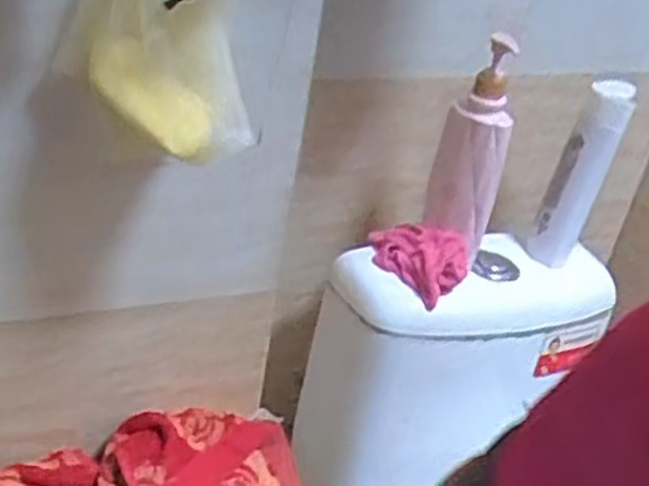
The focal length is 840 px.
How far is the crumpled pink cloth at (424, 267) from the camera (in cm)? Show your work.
Edge pixels: (376, 231), (447, 293)
True size ≈ 10.9 cm
Size in pixels = √((447 − 376)² + (293 − 231)²) = 94 px
Distance = focal length × true size ÷ size in pixels = 840 × 10.9 ÷ 94 = 97.4 cm
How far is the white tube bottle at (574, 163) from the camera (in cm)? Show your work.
Edge pixels: (620, 80), (542, 264)
True size ≈ 23.5 cm
Size in pixels = √((620 − 542)² + (264 − 80)²) = 200 px
Distance = focal length × true size ÷ size in pixels = 840 × 23.5 ÷ 200 = 98.7 cm
